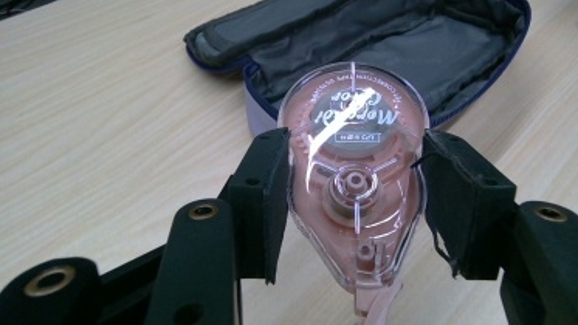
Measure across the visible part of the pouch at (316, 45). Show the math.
Real size ≈ 25.1 cm
Edge pixels: (188, 51), (524, 36)
Apparent size = √((524 − 188)² + (51 − 36)²) = 336 px
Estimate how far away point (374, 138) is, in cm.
10.0
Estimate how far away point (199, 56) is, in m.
0.264
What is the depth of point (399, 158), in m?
0.099
